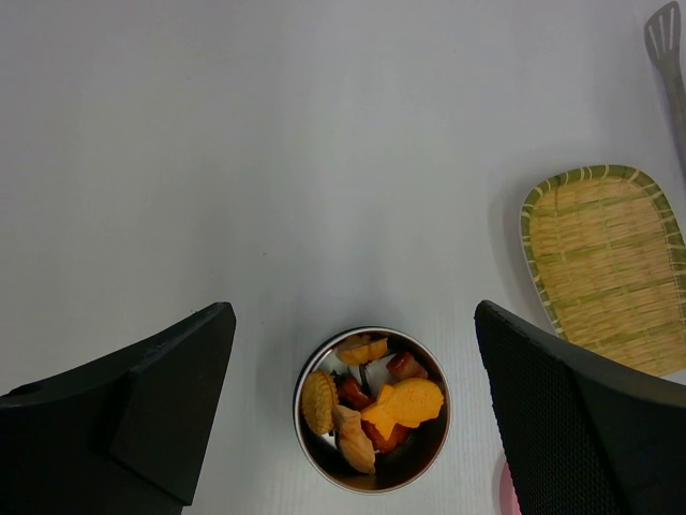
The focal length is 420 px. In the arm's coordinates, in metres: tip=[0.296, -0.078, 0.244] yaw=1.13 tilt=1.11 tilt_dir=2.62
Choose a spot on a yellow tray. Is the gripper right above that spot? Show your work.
Yellow tray: at (601, 235)
Going straight down, the gripper lands at: (311, 338)
Error right in the picture ≈ 0.289 m
Error up in the picture ≈ 0.103 m
Picture right, in the arm's axes = (cos(yaw), sin(yaw)) = (cos(1.13), sin(1.13)) = (0.427, 0.904)
Picture up, in the arm's axes = (-sin(yaw), cos(yaw)) = (-0.904, 0.427)
Move = error right × picture right + error up × picture up = 0.289 × (0.427, 0.904) + 0.103 × (-0.904, 0.427) = (0.030, 0.305) m
New position = tip + move = (0.296, -0.078) + (0.030, 0.305) = (0.326, 0.227) m
Length of the move = √(0.030² + 0.305²) = 0.306 m
Lined up (within 0.02 m)? 0.306 ≥ 0.02, so no
